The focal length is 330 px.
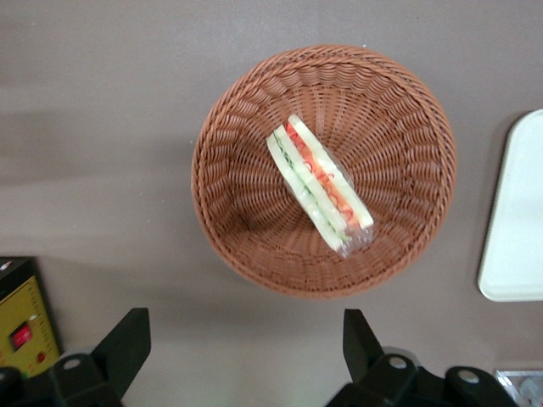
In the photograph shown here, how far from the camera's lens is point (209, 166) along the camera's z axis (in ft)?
1.216

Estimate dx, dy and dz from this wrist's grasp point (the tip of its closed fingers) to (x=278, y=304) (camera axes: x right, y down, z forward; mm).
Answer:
(19, 91, 324)

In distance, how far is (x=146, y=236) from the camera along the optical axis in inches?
17.76

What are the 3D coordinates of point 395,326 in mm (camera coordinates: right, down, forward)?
(186, 182, 500)

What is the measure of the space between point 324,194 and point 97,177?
29.6cm

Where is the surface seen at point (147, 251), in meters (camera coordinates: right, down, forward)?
(-0.177, 0.061, 0.459)

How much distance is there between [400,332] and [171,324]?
35.1cm

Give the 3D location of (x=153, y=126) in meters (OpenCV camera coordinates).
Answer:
(-0.147, -0.099, 0.399)

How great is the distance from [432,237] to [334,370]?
28.5 centimetres

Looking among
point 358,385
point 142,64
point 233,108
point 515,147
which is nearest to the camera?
point 358,385

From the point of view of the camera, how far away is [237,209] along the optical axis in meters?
0.425

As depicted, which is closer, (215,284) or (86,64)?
(86,64)

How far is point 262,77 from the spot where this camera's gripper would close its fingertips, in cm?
24.1

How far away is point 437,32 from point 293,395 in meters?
0.564

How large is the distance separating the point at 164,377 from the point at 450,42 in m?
0.624

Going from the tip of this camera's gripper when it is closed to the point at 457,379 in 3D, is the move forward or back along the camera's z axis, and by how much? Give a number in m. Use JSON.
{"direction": "back", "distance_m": 0.069}

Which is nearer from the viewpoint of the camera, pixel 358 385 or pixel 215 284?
pixel 358 385

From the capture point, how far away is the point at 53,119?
0.397 m

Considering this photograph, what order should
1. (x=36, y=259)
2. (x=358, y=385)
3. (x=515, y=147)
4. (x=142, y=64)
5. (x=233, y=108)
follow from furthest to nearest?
(x=36, y=259) → (x=515, y=147) → (x=142, y=64) → (x=233, y=108) → (x=358, y=385)

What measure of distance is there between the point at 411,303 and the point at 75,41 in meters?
0.551

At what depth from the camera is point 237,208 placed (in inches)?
16.72

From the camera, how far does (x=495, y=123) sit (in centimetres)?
39.4

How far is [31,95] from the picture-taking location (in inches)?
15.26

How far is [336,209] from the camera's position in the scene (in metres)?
0.313

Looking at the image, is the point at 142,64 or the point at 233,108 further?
the point at 142,64

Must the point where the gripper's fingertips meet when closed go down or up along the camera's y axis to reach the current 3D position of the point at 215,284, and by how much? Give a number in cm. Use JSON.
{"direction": "down", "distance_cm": 5.9}

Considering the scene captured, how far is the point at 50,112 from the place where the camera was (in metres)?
0.394
